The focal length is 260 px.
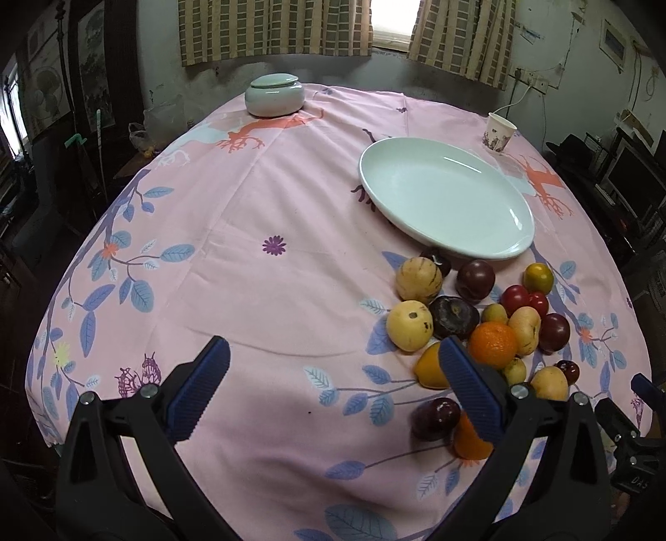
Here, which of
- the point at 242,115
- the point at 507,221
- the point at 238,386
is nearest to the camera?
the point at 238,386

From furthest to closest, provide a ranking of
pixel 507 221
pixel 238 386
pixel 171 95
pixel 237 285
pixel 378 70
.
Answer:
pixel 171 95, pixel 378 70, pixel 507 221, pixel 237 285, pixel 238 386

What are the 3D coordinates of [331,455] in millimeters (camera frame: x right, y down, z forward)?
(-1, 131, 140)

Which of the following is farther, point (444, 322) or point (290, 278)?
point (290, 278)

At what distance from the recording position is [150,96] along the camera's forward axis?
0.988 m

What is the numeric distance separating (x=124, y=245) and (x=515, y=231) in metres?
0.508

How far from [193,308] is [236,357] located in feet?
0.214

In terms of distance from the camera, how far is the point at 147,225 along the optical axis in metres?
0.262

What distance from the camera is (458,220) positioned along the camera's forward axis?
0.293 metres

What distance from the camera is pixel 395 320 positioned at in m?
0.184

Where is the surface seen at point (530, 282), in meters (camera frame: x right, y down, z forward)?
(0.219, 0.021, 0.222)

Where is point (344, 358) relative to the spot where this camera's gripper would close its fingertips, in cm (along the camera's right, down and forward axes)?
(0.9, 3.8, 5.9)

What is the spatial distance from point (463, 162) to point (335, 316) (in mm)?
340

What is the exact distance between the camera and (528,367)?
0.179m

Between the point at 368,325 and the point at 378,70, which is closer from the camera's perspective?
the point at 368,325

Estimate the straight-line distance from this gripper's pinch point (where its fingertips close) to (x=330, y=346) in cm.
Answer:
7.1

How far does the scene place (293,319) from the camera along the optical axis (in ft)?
0.684

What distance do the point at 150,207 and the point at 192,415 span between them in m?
0.317

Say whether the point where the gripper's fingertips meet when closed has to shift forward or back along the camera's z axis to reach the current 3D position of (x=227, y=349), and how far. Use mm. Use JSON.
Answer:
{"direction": "back", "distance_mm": 24}

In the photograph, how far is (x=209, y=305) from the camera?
0.691 ft

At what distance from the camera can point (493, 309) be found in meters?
0.201

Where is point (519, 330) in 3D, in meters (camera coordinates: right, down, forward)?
(0.164, 0.058, 0.176)

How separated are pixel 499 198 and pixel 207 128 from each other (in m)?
0.560

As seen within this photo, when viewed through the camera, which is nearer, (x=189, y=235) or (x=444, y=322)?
(x=444, y=322)

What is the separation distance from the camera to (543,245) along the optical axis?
11.18 inches

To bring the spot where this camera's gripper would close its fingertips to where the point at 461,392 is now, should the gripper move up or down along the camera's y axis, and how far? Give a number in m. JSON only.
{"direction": "down", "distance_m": 0.017}

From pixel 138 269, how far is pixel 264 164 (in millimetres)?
230
